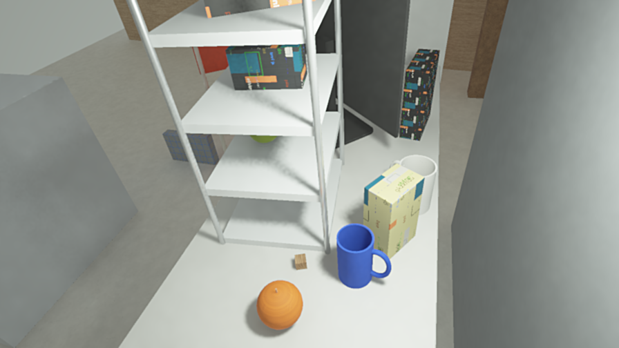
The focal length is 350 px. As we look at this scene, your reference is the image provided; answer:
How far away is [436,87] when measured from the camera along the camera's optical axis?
4.104 feet

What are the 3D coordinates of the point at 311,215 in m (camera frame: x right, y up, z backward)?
(0.006, -0.095, -0.790)

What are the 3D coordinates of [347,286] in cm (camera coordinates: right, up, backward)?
(7.3, -21.3, -65.8)

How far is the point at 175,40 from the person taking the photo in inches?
19.03

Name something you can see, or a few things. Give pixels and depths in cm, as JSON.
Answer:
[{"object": "box", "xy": [267, 66], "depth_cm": 61.9}, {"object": "cube", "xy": [300, 262], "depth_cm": 68.8}]

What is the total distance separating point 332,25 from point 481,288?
0.914 meters

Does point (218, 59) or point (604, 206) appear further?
point (218, 59)

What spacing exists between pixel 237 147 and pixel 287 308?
367 millimetres

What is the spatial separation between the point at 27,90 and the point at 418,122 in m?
1.695

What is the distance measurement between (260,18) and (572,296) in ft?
2.082

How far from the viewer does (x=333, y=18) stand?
34.46 inches

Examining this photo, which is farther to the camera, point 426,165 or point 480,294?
point 480,294

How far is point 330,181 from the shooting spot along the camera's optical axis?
874mm

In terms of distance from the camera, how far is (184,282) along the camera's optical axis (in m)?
0.702

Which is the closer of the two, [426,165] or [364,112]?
[426,165]

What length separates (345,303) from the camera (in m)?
0.636

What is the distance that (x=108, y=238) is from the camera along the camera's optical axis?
6.681ft

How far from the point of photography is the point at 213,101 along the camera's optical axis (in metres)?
0.632
